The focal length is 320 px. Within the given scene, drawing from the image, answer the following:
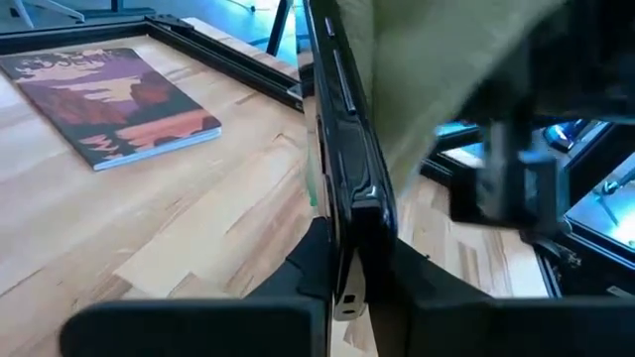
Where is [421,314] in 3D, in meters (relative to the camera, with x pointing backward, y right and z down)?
(-0.057, 0.018, 0.024)

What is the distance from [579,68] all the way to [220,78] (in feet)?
1.648

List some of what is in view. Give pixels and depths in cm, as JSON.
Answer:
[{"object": "thin black phone", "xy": [346, 188], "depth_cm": 7.1}]

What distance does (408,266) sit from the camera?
72 mm

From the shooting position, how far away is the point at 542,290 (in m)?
0.391

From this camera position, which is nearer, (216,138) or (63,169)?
(63,169)

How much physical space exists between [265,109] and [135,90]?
0.591 feet

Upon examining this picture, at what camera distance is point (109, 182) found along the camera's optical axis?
29.8 cm

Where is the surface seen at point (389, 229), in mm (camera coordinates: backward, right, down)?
(-70, 15, 11)

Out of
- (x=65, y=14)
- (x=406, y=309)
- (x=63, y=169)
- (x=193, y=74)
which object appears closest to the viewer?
(x=406, y=309)

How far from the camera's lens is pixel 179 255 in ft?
0.870

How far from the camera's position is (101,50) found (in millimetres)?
456

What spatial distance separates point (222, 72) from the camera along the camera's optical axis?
556 mm

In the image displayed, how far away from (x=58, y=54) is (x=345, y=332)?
49.2 cm

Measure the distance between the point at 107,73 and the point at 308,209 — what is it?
32.2cm

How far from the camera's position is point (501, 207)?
0.526 ft

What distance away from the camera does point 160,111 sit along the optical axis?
1.281ft

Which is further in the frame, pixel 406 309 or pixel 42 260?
pixel 42 260
